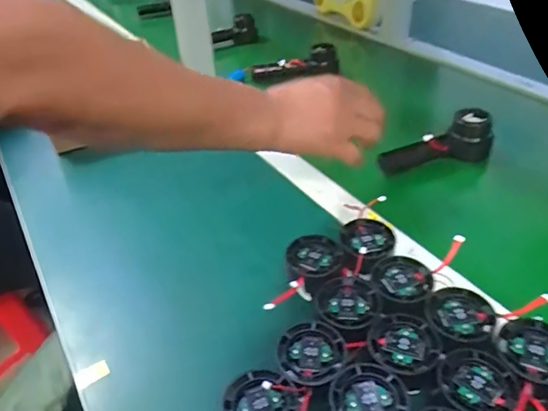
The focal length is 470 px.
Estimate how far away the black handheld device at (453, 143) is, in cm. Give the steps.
Endpoints: (378, 156), (494, 137)
Actual size ≈ 15.0 cm
Size in pixels = sqrt((494 - 378)^2 + (156 - 137)^2) = 118 px
Distance = focal length * actual size / size in pixels = 470 * 15.0 / 118 = 59.7 cm
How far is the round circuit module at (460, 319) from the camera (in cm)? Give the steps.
Endpoints: (425, 313), (495, 313)
Actual size ≈ 5.7 cm
Size in pixels = 495 - 425 = 70 px
Distance = focal length * actual size / size in pixels = 470 * 5.7 / 70 = 38.3 cm
